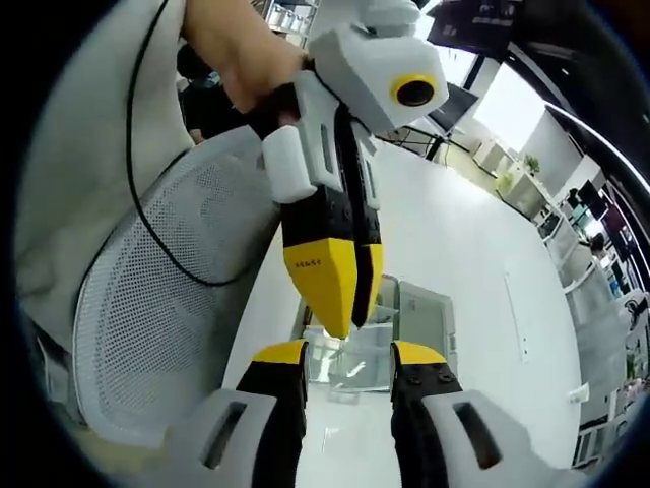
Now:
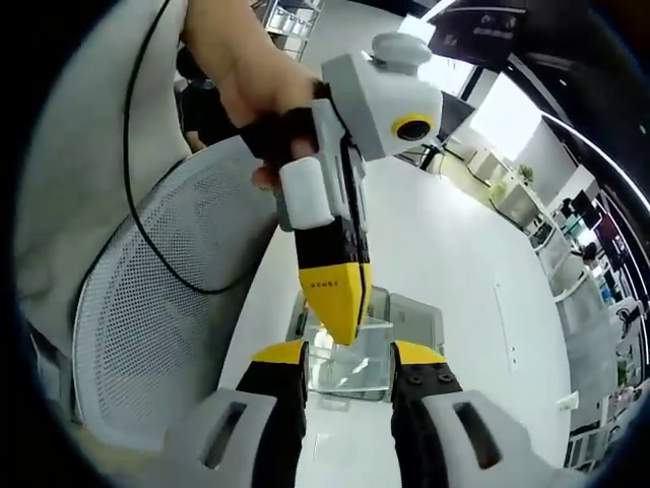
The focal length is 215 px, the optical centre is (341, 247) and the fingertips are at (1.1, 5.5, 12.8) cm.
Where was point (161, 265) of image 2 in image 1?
[164, 257]
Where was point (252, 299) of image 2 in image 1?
[256, 294]
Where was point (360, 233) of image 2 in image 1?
[365, 210]
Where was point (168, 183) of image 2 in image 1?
[171, 174]
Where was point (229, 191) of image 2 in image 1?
[232, 183]
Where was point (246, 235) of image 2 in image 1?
[251, 227]
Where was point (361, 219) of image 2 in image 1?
[368, 196]
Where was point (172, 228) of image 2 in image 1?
[175, 219]
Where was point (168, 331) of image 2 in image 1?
[171, 324]
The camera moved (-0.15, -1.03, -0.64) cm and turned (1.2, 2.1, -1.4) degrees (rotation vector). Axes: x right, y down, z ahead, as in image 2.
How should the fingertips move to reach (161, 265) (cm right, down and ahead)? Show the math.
In image 1: (164, 257)
Lens distortion: too large to triangulate
Depth by eye ≈ 17.2 cm
Right of the camera ≈ -19.5 cm
Down from the camera ≈ 1.9 cm
From the fingertips = (right, down, depth) − fingertips = (-19.5, 1.9, 17.2) − (1.1, 5.5, 12.8) = (-20.6, -3.6, 4.4) cm
Is that point where the fingertips would close? no
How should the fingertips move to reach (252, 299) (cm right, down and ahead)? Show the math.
In image 1: (256, 294)
Lens distortion: small
Corrected for the turn = (256, 294) rotated by (-1.2, -2.1, 1.4) degrees = (245, 297)
Parallax in x = 245 − 252 = -7 px, too small to triangulate
Depth by eye ≈ 27.9 cm
Right of the camera ≈ -12.6 cm
Down from the camera ≈ 7.3 cm
From the fingertips = (right, down, depth) − fingertips = (-12.6, 7.3, 27.9) − (1.1, 5.5, 12.8) = (-13.7, 1.8, 15.1) cm
Is that point where the fingertips would close? no
